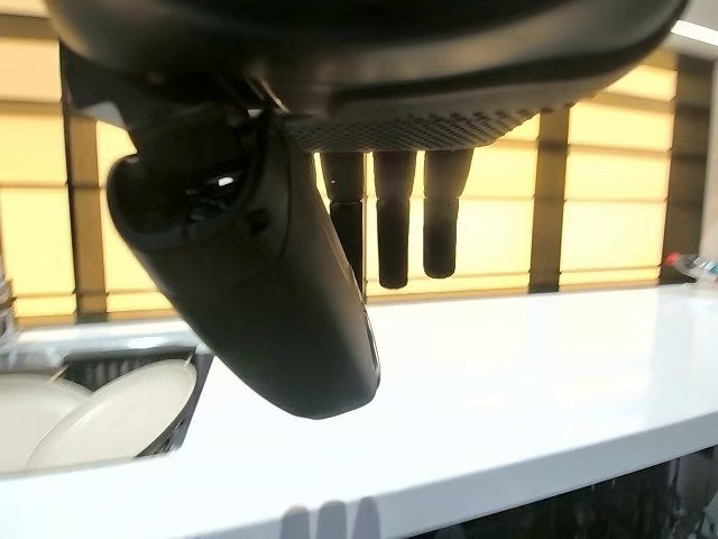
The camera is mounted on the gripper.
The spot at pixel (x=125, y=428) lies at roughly 16.0 inches from the camera.
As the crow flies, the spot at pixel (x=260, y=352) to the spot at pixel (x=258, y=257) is 0.8 inches.
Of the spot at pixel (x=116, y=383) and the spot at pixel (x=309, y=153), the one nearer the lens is the spot at pixel (x=309, y=153).
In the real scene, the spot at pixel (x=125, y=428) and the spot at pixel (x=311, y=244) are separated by 18.6 inches, point to point.
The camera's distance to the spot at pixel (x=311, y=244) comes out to 2.4 inches.
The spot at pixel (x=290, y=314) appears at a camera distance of 2.5 inches.
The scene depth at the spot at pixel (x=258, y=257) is 2.2 inches.
